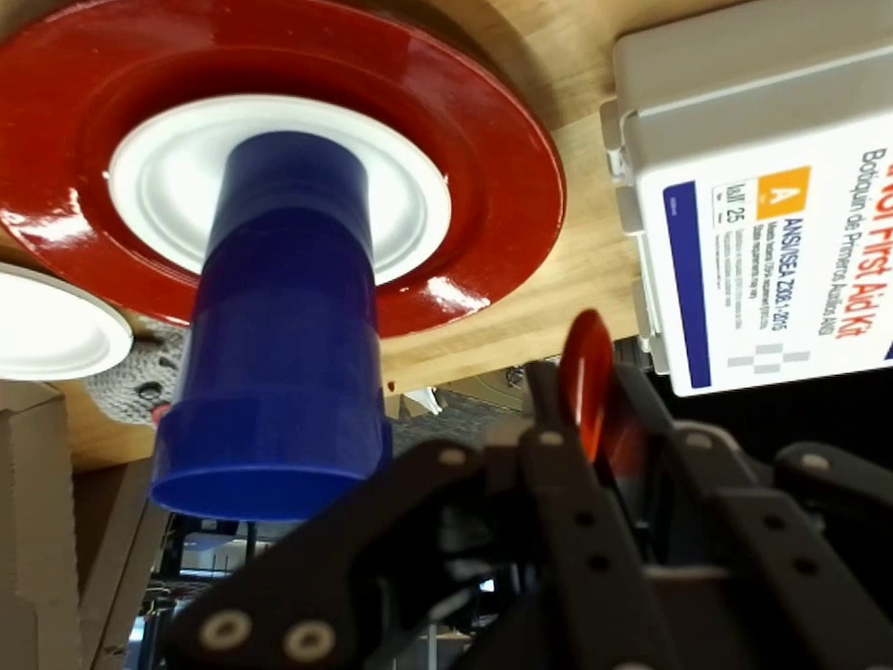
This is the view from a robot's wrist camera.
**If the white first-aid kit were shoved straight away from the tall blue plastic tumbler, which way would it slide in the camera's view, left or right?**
Right

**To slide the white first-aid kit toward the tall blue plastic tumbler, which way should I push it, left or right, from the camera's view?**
Left

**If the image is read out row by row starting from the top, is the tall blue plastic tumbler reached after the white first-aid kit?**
Yes

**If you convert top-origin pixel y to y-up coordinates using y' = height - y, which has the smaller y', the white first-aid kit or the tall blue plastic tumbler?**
The tall blue plastic tumbler

